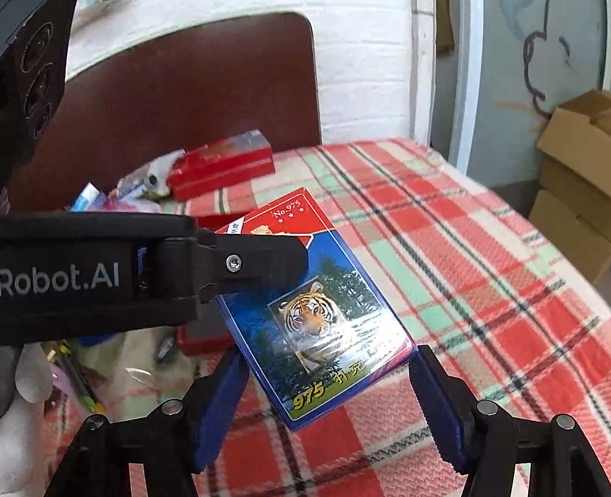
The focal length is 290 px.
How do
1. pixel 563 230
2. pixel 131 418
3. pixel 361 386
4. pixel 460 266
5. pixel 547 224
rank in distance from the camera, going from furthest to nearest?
1. pixel 547 224
2. pixel 563 230
3. pixel 460 266
4. pixel 131 418
5. pixel 361 386

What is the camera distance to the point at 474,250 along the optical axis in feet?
0.781

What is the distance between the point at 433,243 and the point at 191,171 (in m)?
0.292

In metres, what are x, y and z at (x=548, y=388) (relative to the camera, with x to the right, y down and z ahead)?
(0.161, 0.090, 0.126)

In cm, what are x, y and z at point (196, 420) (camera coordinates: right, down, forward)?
(-3.2, 4.7, 6.7)

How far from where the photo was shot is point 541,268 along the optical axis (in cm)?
20.5

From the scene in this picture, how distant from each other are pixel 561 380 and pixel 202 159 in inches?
17.31

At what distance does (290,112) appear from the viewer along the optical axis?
427mm

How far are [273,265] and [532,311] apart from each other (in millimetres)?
209

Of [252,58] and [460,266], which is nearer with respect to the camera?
[460,266]

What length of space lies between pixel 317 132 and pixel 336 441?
438 millimetres

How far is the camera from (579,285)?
0.590 ft

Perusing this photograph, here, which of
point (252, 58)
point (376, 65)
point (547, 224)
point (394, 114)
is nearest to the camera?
point (252, 58)

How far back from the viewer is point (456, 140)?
559 mm

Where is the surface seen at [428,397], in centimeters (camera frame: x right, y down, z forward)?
(4.1, 5.0, 8.3)

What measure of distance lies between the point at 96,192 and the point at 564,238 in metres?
1.133

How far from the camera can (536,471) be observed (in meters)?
0.042

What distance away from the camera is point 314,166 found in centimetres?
38.6

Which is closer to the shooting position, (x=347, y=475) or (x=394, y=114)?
(x=347, y=475)

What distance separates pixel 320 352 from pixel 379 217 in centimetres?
21.2

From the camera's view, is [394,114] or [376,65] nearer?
[376,65]

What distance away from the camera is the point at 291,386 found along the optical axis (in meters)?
0.097

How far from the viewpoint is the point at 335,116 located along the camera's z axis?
19.47 inches
